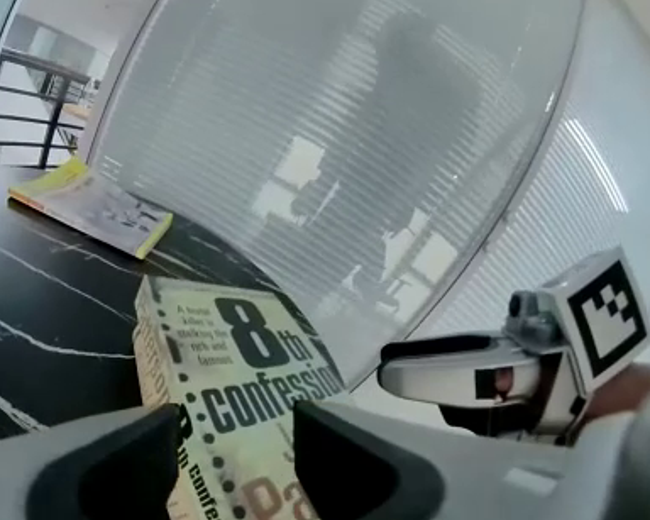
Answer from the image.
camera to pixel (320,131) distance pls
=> About 59.3 cm.
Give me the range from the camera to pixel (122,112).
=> About 51.5 cm.
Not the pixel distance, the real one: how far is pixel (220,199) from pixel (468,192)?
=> About 63.0 cm.
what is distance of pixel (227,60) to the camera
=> About 52.6 cm.
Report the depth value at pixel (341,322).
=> About 70.7 cm.
